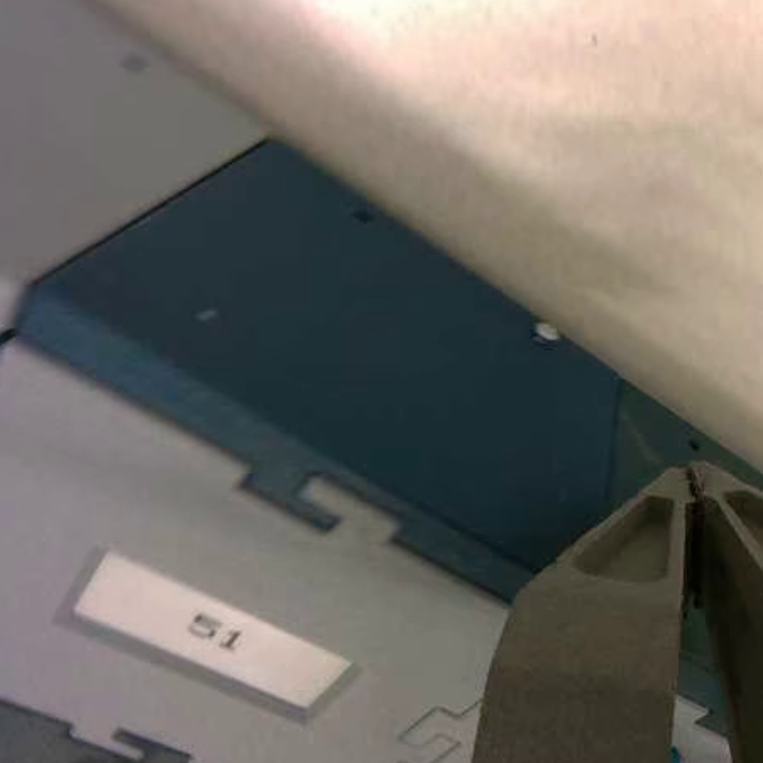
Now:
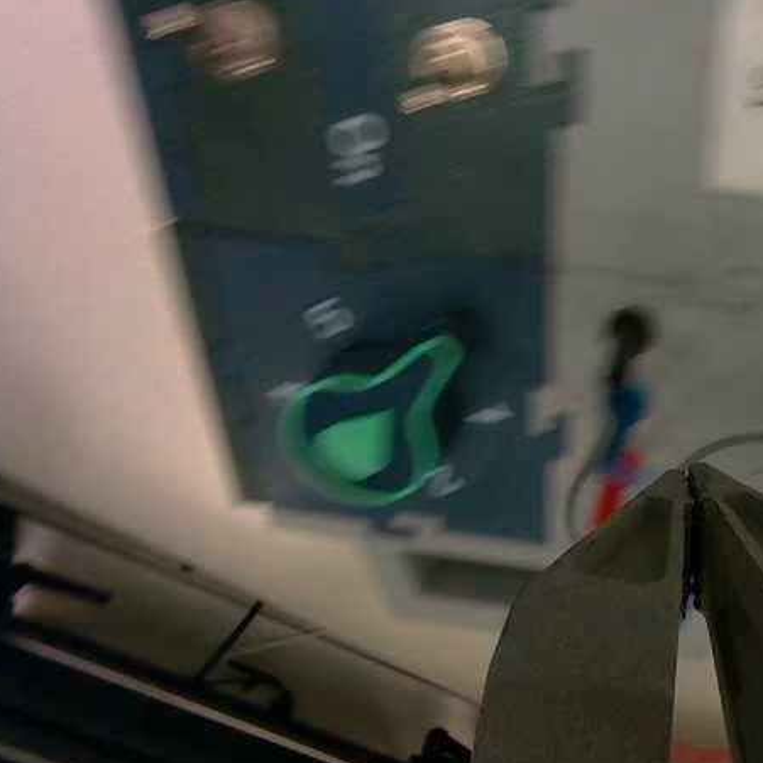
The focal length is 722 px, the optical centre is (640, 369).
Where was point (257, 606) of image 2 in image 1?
out of view
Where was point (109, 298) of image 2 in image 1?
out of view
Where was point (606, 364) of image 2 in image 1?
out of view
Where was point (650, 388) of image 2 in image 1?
out of view
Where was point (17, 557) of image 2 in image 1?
out of view
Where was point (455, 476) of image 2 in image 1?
out of view
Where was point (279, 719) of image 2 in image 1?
out of view
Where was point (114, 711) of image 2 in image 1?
out of view
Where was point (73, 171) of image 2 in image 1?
out of view
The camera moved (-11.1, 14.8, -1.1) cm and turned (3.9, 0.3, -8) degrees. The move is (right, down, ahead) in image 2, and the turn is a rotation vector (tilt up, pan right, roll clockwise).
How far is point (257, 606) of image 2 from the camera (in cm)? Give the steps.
Match in image 1: out of view, so can't triangulate
Estimated depth ~ 51.7 cm
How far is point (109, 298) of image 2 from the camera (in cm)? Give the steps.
Match in image 1: out of view, so can't triangulate
Estimated depth ~ 31.5 cm
